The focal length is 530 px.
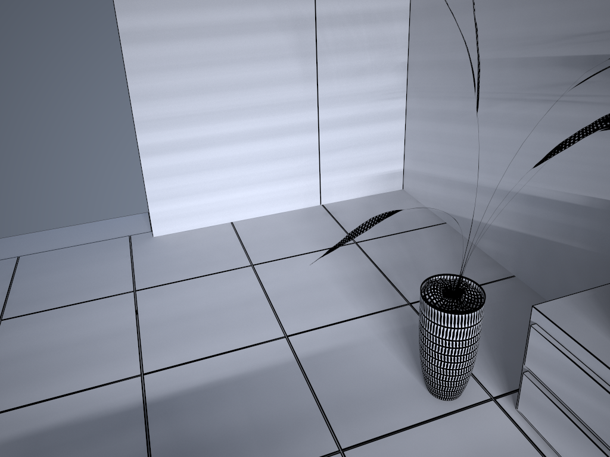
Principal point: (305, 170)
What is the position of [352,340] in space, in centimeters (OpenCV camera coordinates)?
(20, 72, 223)

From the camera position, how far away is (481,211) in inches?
110

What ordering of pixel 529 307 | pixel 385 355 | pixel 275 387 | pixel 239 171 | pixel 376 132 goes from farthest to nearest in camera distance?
pixel 376 132 > pixel 239 171 > pixel 529 307 > pixel 385 355 > pixel 275 387

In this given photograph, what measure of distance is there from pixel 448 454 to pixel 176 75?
7.09 ft

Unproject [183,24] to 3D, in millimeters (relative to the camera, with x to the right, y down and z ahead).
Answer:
(-638, -766, 2749)

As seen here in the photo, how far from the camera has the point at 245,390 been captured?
200 cm

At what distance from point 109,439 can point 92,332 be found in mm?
627

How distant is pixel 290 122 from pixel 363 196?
77 cm

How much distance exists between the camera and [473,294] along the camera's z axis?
180 centimetres

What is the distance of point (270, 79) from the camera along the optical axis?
9.89ft

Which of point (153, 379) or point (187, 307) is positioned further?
point (187, 307)

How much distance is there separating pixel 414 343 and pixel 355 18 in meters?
1.83

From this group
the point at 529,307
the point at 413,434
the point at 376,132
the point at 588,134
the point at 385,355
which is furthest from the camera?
the point at 376,132

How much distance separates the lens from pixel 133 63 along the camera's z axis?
2736 mm

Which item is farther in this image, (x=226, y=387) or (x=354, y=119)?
(x=354, y=119)

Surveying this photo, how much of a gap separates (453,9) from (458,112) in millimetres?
545

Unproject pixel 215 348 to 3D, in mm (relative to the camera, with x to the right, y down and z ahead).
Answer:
(-378, 755, 2215)

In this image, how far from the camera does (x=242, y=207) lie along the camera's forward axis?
3.24 metres

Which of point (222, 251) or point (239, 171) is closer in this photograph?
point (222, 251)

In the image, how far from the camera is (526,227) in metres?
2.49

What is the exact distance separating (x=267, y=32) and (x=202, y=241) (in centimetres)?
125

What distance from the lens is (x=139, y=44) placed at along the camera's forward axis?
2.71m

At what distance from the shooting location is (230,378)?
2.06m
